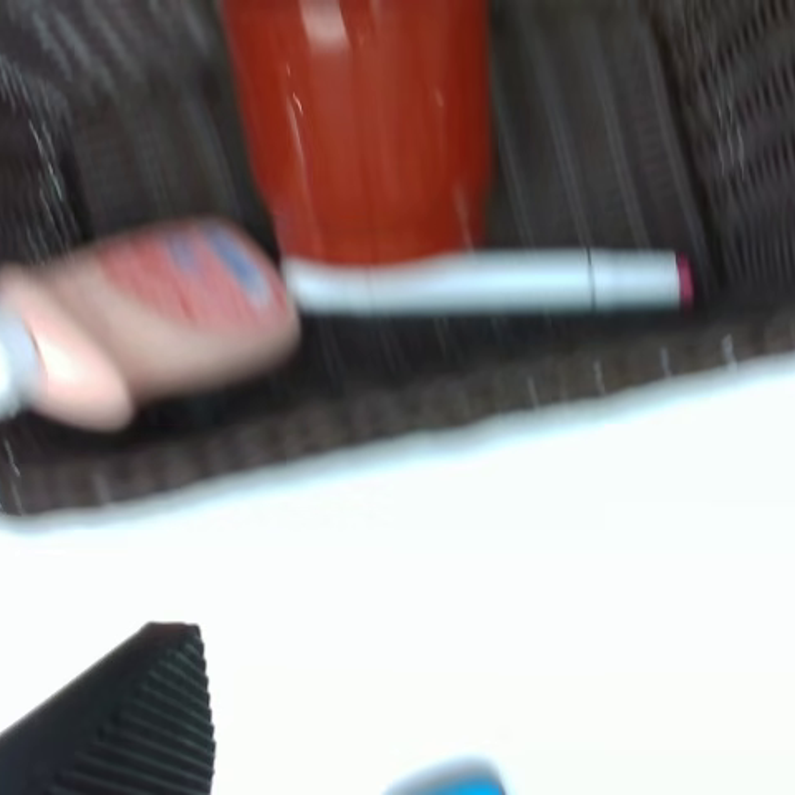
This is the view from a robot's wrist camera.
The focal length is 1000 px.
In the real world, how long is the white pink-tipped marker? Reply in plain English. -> Along its longest axis, the white pink-tipped marker measures 138 millimeters.
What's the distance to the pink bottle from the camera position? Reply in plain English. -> Measured from the camera, the pink bottle is 296 millimeters away.
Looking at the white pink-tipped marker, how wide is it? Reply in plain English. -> The breadth of the white pink-tipped marker is about 23 millimeters.
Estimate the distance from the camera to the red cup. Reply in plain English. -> Seen from the camera, the red cup lies at a depth of 298 millimeters.
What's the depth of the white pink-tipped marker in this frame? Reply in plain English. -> The distance from the camera to the white pink-tipped marker is 357 millimeters.
